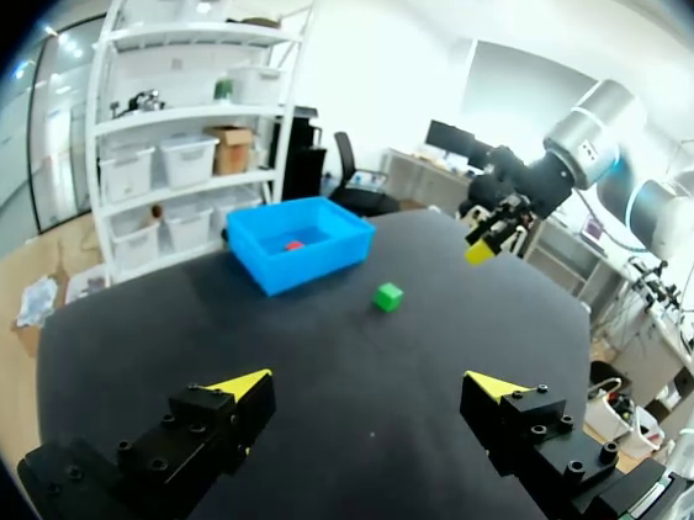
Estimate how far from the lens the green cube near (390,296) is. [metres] About 0.392 metres.
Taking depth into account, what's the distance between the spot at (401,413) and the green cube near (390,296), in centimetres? Somewhere around 18.2 centimetres.
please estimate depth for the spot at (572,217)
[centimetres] Somewhere near 198.4 centimetres.
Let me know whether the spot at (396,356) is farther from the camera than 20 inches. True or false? false
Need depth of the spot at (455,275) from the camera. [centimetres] 54.9 centimetres, roughly.
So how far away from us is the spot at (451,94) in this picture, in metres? Roughly 2.876 metres.
